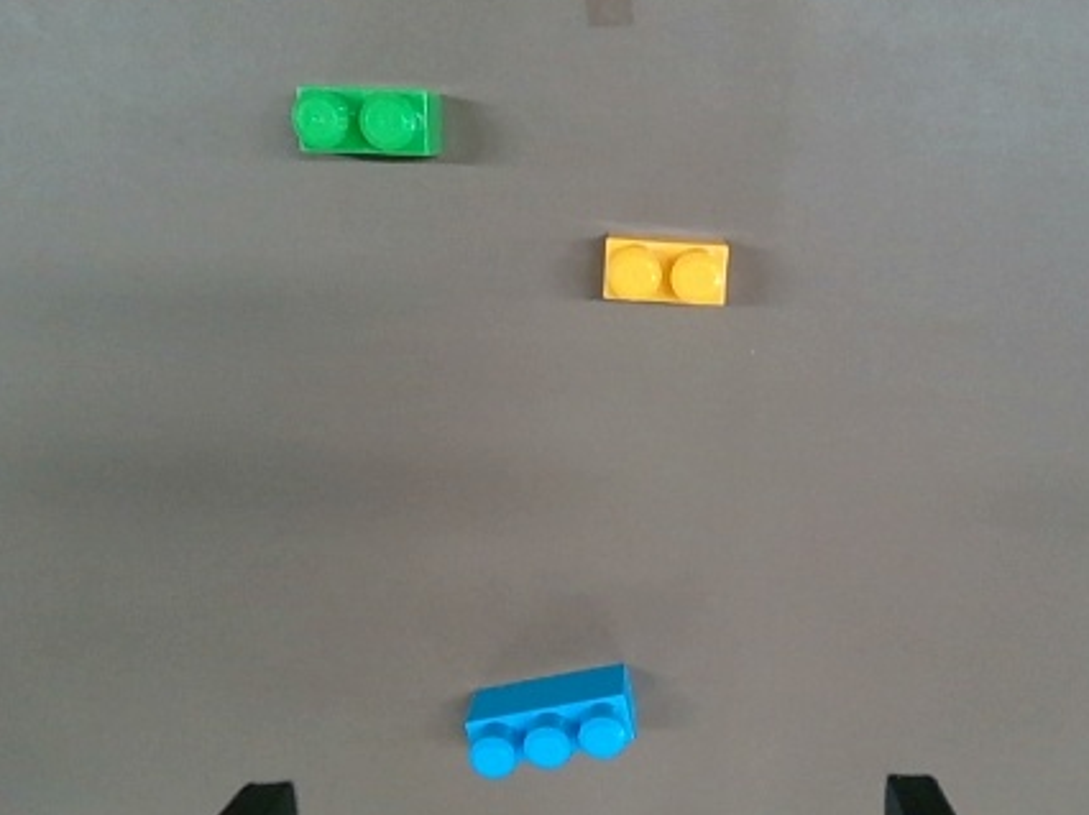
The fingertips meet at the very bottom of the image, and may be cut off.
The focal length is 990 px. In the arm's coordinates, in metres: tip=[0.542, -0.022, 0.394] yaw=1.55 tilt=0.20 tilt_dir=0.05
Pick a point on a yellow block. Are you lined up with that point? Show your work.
Yellow block: pixel (665, 272)
Spot straight below the gripper: (629, 333)
Gap right in the picture ≈ 0.020 m
Gap up in the picture ≈ 0.036 m
Picture right, in the arm's axes = (cos(yaw), sin(yaw)) = (cos(1.55), sin(1.55)) = (0.021, 1.000)
Picture up, in the arm's axes = (-sin(yaw), cos(yaw)) = (-1.000, 0.021)
Move = gap right * picture right + gap up * picture up = 0.020 * (0.021, 1.000) + 0.036 * (-1.000, 0.021) = (-0.036, 0.021) m
Goal = tip + move = (0.542, -0.022) + (-0.036, 0.021) = (0.506, -0.001) m
Length of the move = sqrt((-0.036)^2 + 0.021^2) = 0.042 m
Lined up (within 0.02 m)? 0.042 >= 0.02, so no
